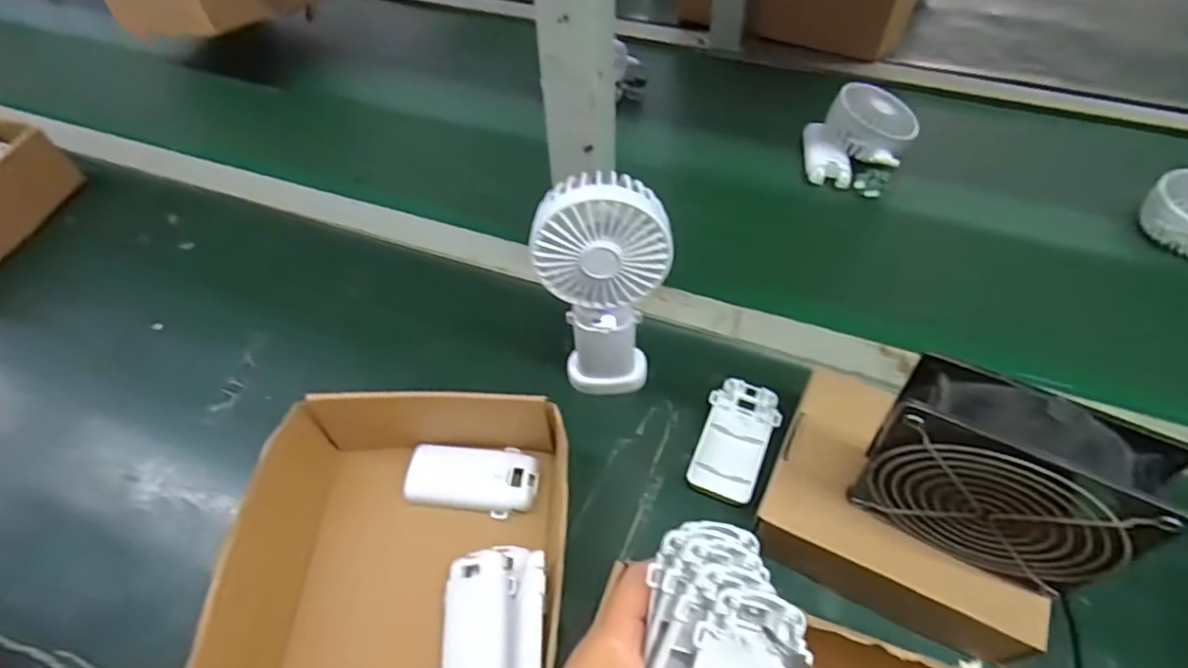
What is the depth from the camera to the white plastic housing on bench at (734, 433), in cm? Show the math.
Edges: (756, 385), (715, 497)
Physical size parallel to the image plane ≈ 8.9 cm
Size in the image = √((756 - 715)² + (497 - 385)²) = 119 px
Focal length ≈ 630 px
Distance from the camera = focal length × physical size / size in the image = 630 × 8.9 / 119 = 47.1 cm
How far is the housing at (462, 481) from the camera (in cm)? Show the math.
Edges: (407, 467), (537, 491)
Physical size parallel to the image plane ≈ 9.8 cm
Size in the image = √((537 - 407)² + (491 - 467)²) = 132 px
Distance from the camera = focal length × physical size / size in the image = 630 × 9.8 / 132 = 46.8 cm
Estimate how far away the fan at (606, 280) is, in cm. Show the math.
Edges: (601, 172), (601, 394)
Physical size parallel to the image plane ≈ 15.7 cm
Size in the image = 394 - 172 = 222 px
Distance from the camera = focal length × physical size / size in the image = 630 × 15.7 / 222 = 44.6 cm
